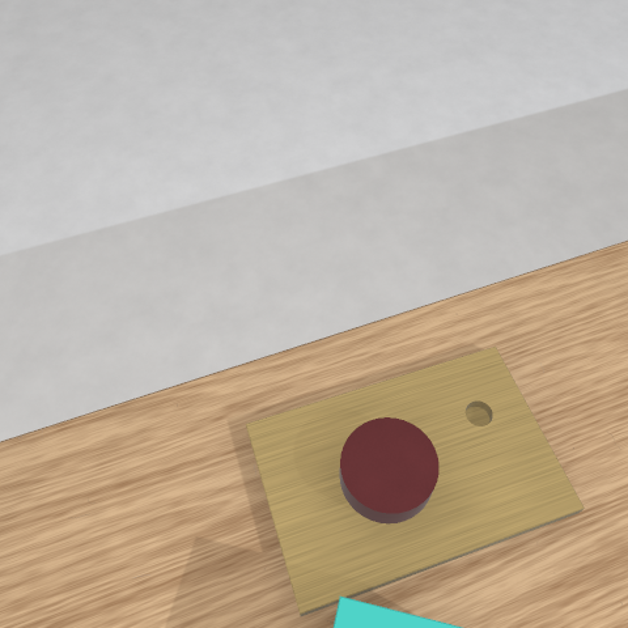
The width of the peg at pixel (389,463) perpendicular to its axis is 5 cm.
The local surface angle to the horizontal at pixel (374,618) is 0 degrees.
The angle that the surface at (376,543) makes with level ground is 0 degrees.
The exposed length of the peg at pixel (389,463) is 2 cm.
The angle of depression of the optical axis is 58 degrees.
